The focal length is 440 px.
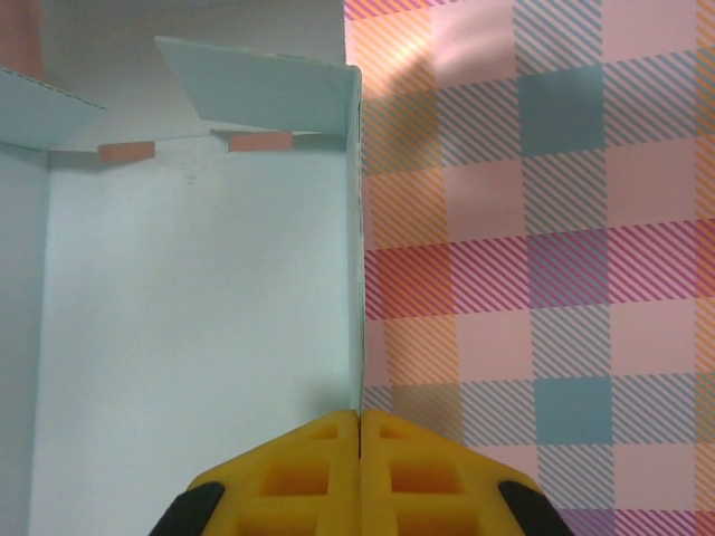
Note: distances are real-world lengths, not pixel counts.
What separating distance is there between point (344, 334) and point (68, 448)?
4.12 inches

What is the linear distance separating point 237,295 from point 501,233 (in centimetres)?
42.1

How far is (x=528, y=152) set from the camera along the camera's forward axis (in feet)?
1.608

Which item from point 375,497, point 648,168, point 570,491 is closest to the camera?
point 375,497

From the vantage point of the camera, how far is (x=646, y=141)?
470mm

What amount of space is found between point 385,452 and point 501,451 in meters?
0.550

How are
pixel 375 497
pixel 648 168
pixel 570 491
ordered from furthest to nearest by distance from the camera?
pixel 570 491 > pixel 648 168 > pixel 375 497

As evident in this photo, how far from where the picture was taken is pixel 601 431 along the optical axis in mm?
528

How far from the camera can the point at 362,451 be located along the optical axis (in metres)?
0.073

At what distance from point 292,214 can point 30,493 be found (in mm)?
131

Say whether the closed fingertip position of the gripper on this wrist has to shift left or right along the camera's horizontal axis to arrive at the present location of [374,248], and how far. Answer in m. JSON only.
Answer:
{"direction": "right", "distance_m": 0.026}

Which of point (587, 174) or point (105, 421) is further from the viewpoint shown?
point (587, 174)

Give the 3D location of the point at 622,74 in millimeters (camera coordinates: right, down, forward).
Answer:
(288, -208, 463)

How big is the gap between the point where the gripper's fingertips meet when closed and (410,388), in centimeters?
48.1

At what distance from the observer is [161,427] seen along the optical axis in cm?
14.7

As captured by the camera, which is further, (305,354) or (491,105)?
(491,105)

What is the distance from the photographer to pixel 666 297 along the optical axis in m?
0.492

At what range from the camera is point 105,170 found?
0.159m

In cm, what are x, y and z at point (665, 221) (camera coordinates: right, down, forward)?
(34.6, -5.3, 48.0)

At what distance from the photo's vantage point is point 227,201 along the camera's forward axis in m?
0.152

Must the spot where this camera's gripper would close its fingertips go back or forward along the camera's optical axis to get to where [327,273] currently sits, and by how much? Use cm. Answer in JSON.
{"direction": "forward", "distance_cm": 5.4}

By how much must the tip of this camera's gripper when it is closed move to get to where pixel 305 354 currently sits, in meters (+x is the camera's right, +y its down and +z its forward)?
(-0.017, -0.007, 0.050)

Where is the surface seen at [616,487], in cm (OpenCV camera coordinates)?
(32.6, 27.0, 53.7)

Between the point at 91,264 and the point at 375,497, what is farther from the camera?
the point at 91,264

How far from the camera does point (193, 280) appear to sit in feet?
0.491

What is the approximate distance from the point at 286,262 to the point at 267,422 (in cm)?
5.2

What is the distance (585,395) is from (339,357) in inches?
19.40
